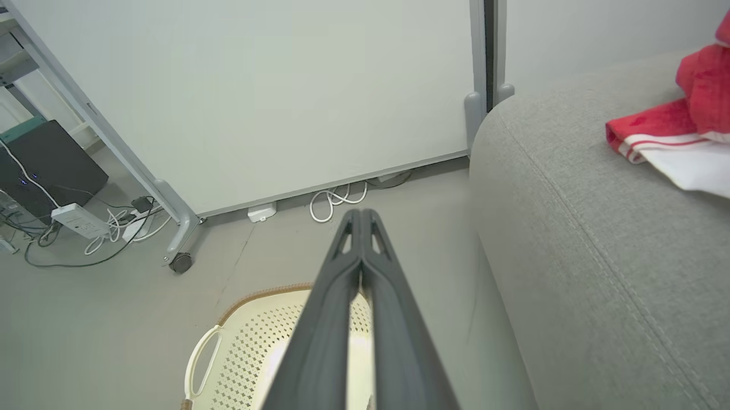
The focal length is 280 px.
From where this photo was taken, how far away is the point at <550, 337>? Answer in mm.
245 millimetres
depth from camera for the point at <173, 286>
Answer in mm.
826 millimetres
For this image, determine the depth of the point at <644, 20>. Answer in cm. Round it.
57 centimetres
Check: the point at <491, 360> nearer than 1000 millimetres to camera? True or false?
true
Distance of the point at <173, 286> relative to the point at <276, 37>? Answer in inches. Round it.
30 inches
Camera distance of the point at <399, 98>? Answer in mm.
697 millimetres
